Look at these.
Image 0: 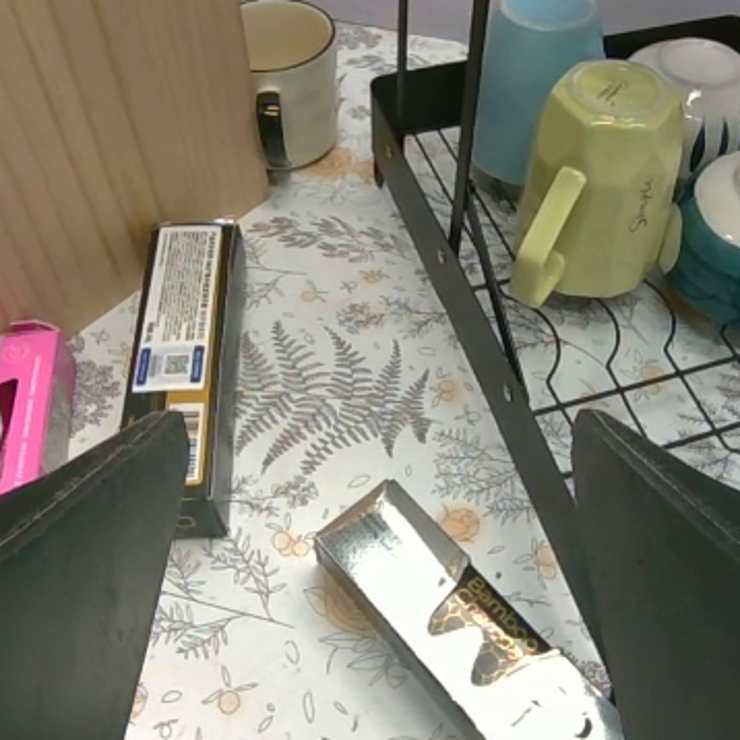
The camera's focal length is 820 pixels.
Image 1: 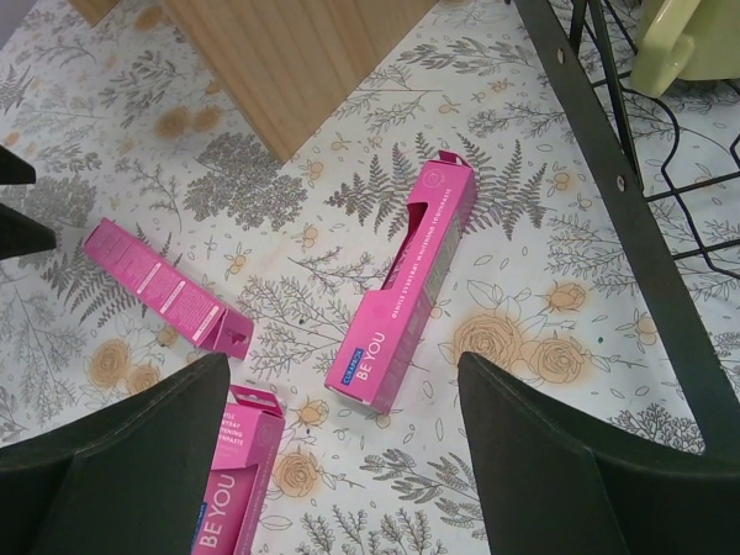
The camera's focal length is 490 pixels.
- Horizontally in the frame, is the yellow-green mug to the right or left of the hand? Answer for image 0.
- right
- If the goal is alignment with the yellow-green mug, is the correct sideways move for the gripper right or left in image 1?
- right
